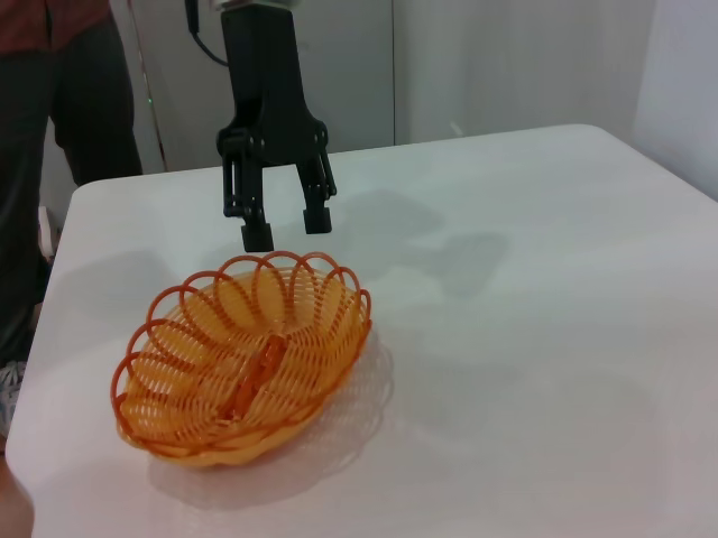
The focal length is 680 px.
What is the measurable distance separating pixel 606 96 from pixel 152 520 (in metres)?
0.705

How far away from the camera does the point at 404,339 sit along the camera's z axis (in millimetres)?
432

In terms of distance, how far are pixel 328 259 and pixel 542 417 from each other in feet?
0.607

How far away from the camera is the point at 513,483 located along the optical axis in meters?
0.340

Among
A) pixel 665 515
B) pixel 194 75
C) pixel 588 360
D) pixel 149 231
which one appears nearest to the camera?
pixel 665 515

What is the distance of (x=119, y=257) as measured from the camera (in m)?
0.510

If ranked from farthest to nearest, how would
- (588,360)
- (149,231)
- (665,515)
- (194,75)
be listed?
(194,75)
(149,231)
(588,360)
(665,515)

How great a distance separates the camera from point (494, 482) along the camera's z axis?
34.0 cm

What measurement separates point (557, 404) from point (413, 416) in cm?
8.2

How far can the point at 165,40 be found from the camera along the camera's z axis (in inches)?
52.07

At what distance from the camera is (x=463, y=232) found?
0.545m

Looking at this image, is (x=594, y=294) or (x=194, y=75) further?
(x=194, y=75)

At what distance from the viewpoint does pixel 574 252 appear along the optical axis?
52.0 centimetres

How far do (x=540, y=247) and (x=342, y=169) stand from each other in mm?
208

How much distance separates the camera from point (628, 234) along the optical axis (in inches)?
21.43

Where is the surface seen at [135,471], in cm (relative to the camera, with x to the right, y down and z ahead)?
(-11.6, 10.1, 34.4)

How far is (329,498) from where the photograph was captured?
1.084 feet

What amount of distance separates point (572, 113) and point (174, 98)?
2.756ft

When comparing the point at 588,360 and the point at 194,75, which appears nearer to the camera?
the point at 588,360

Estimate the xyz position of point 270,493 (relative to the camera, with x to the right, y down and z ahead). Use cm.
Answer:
(-4.7, 10.9, 33.3)

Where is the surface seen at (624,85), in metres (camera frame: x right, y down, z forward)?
(0.292, -0.210, 0.776)

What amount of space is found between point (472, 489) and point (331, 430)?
0.080 metres
